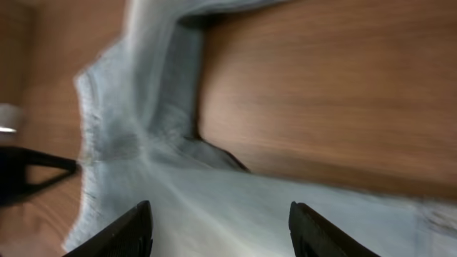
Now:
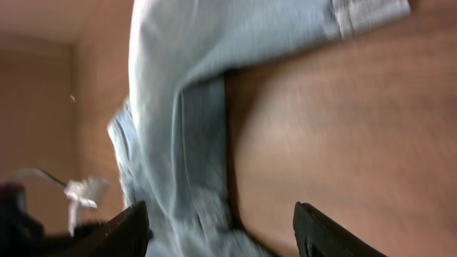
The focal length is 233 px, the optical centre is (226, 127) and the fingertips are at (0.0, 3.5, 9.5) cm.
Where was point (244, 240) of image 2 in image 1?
[204, 147]
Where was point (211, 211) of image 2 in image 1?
[179, 124]
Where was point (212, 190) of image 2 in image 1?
[182, 109]
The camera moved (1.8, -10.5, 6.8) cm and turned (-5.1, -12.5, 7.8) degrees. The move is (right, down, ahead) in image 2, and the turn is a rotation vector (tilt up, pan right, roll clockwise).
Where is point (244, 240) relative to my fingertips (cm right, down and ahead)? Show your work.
Match in image 1: (204, 147)
Lens distortion: small
Corrected for the turn = (204, 147) rotated by (5.1, 12.5, -7.8) degrees = (256, 126)
Shift in y = 126 − 240 = -114 px
Pixels from centre = 126 − 127 = -1 px
Depth = (focal length × move down − pixels from centre × move ahead) ÷ shift = (233 × (-10.5) − (-1) × 6.8) ÷ (-114) = (-2446.5 − (-6.8)) ÷ (-114) = -2439.7 ÷ (-114) = 21.4 cm
Right of the camera = (x − centre x) × depth ÷ focal length = (244 − 226) × 21.4 ÷ 233 = 1.7 cm
Down from the camera = (y − centre y) × depth ÷ focal length = (240 − 127) × 21.4 ÷ 233 = 10.4 cm
Offset = (right, down, depth) − fingertips = (1.7, 10.4, 21.4) − (0.0, 3.5, 9.5) = (1.7, 6.9, 11.9) cm
Between the fingers? no
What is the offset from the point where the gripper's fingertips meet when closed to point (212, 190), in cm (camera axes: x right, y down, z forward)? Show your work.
Match in image 1: (182, 109)
Lens distortion: small
Corrected for the turn = (182, 109) rotated by (5.1, 12.5, -7.8) degrees = (230, 91)
Shift in y = 91 − 190 = -99 px
Pixels from centre = 91 − 127 = -36 px
Depth = (focal length × move down − pixels from centre × move ahead) ÷ shift = (233 × (-10.5) − (-36) × 6.8) ÷ (-99) = (-2446.5 − (-244.8)) ÷ (-99) = -2201.7 ÷ (-99) = 22.2 cm
Right of the camera = (x − centre x) × depth ÷ focal length = (212 − 226) × 22.2 ÷ 233 = -1.3 cm
Down from the camera = (y − centre y) × depth ÷ focal length = (190 − 127) × 22.2 ÷ 233 = 6.0 cm
Offset = (right, down, depth) − fingertips = (-1.3, 6.0, 22.2) − (0.0, 3.5, 9.5) = (-1.3, 2.5, 12.7) cm
Between the fingers? no
